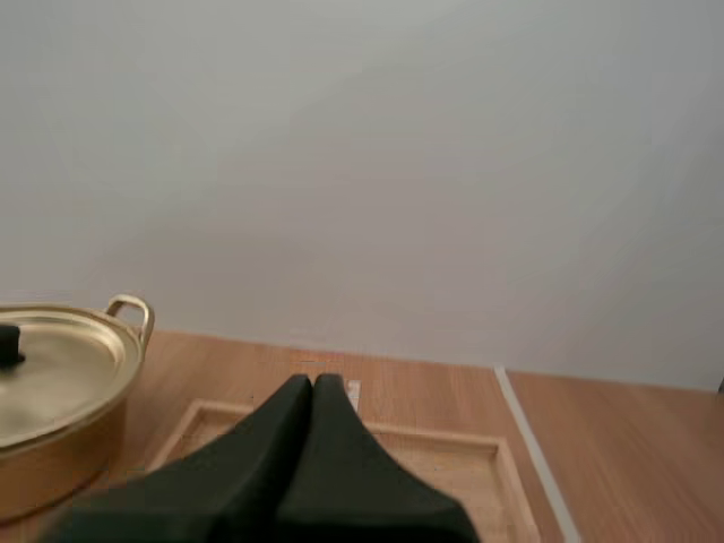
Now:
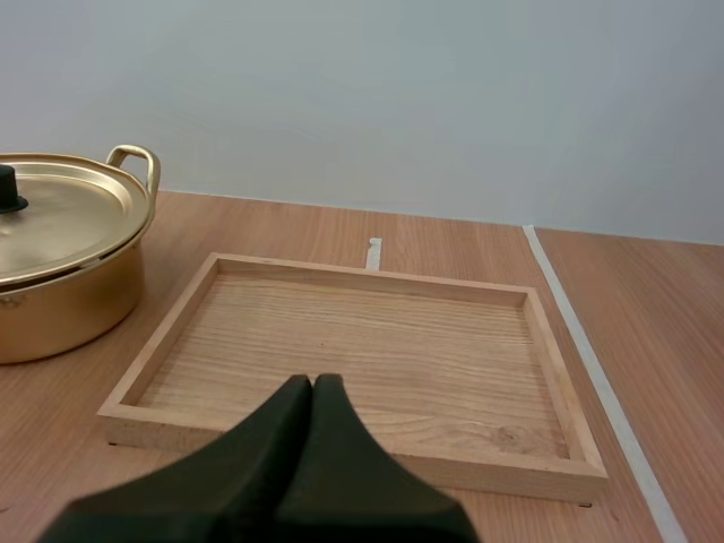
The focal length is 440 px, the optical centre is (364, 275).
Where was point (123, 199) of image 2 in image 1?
[116, 352]
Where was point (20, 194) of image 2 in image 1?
[20, 350]
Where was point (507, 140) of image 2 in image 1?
[475, 292]
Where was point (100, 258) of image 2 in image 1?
[88, 417]
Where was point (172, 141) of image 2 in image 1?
[167, 285]
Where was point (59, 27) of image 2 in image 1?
[80, 190]
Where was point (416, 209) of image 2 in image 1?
[394, 352]
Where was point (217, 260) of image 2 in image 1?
[200, 409]
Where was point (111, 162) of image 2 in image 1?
[109, 311]
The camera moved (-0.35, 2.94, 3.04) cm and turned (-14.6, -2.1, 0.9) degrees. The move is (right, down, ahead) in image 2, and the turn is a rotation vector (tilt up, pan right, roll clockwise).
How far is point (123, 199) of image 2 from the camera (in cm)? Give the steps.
Same point in image 1: (116, 352)
Lens distortion: small
With the camera's turn undone = (116, 352) rotated by (14.6, 2.1, -0.9) degrees = (140, 242)
Disparity in y = 242 - 199 = 43 px
Pixels from centre = 242 - 275 = -33 px
Depth = (focal length * move down - pixels from centre * move ahead) / disparity = (440 * 2.94 - (-33) * 3.04) / 43 = (1293.6 - (-100.32)) / 43 = 1393.92 / 43 = 32.4 cm
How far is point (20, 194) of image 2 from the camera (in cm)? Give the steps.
Same point in image 1: (20, 350)
Lens distortion: small
With the camera's turn undone = (20, 350) rotated by (14.6, 2.1, -0.9) degrees = (49, 242)
Disparity in y = 242 - 194 = 48 px
Pixels from centre = 242 - 275 = -33 px
Depth = (focal length * move down - pixels from centre * move ahead) / disparity = (440 * 2.94 - (-33) * 3.04) / 48 = (1293.6 - (-100.32)) / 48 = 1393.92 / 48 = 29.0 cm
